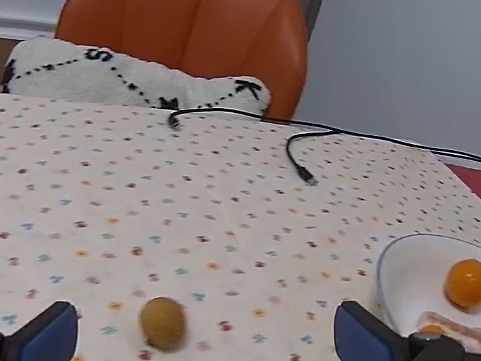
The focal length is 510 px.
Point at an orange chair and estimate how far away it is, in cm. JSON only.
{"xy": [186, 23], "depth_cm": 94.4}
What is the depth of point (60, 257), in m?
0.30
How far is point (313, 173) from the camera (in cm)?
51.7
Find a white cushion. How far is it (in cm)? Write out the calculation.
Position in the image: (132, 77)
Opposite edges: (6, 62), (271, 95)
Span in pixels = √((271 − 6)² + (95 − 62)²) = 267 px
True span ≈ 47.3 cm
Depth = focal length × true span / span in pixels = 510 × 47.3 / 267 = 90.3 cm
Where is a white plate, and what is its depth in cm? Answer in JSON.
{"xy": [399, 274], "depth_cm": 33.9}
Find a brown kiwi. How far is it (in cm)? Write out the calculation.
Position in the image: (164, 322)
Opposite edges: (162, 296), (162, 351)
Span in pixels = 351 − 296 = 55 px
True span ≈ 3.0 cm
Depth = focal length × true span / span in pixels = 510 × 3.0 / 55 = 27.8 cm
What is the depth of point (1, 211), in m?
0.33
